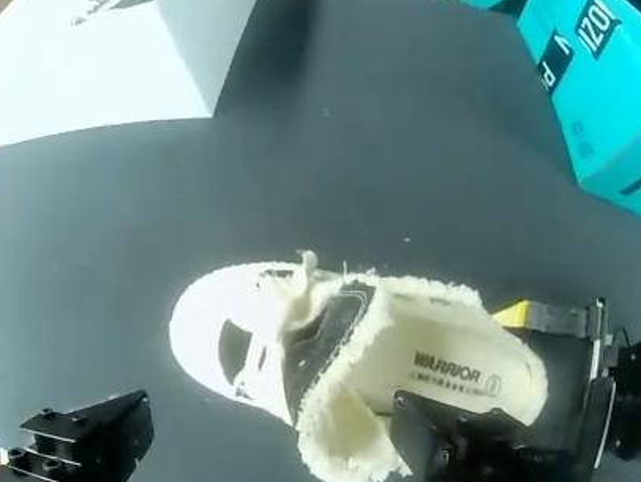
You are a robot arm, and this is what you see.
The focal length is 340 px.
Identify the one closer to the camera: the point at (86, 392) or the point at (3, 274). The point at (86, 392)
ok so the point at (35, 351) and the point at (37, 433), which one is further away from the camera in this shot The point at (35, 351)
How far is the point at (224, 460) from me, looking through this camera (cm)? 20.2 centimeters
In three-dimensional space, how far apart are the point at (35, 351) and the point at (81, 305) (cm)? 7.0 centimeters
Can you tell how far the point at (133, 277) is from the camera (cm)? 25.8 centimeters
From this vantage point, how far off is the point at (81, 305) (cm)? 23.9 centimeters
